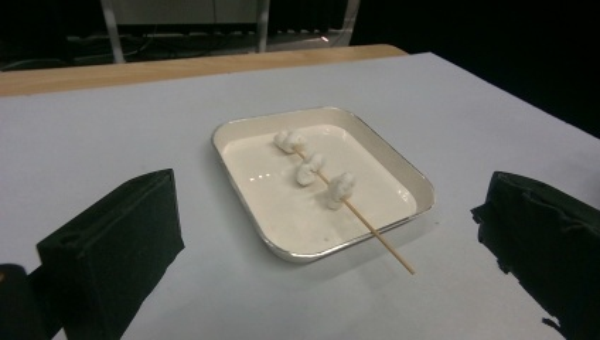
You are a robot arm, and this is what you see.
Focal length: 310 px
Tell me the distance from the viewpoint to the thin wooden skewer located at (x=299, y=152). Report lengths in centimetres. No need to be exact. 27cm.
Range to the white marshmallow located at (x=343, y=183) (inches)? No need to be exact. 9in.
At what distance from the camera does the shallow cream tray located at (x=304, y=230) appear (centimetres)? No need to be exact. 22cm.
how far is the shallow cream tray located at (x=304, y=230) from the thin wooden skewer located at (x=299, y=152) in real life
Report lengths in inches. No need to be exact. 3in.
